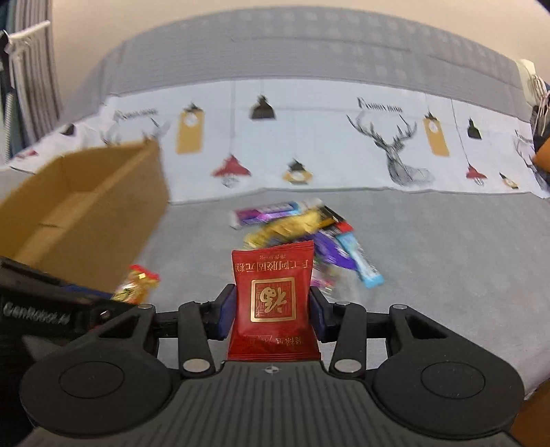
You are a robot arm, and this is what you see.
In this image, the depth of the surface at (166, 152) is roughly 53.1 centimeters.
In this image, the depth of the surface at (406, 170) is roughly 51.1 centimeters.
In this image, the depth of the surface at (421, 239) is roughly 35.4 centimeters.
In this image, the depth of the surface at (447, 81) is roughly 52.9 centimeters.
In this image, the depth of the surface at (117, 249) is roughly 30.2 centimeters.
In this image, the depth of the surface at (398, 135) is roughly 53.6 centimeters.
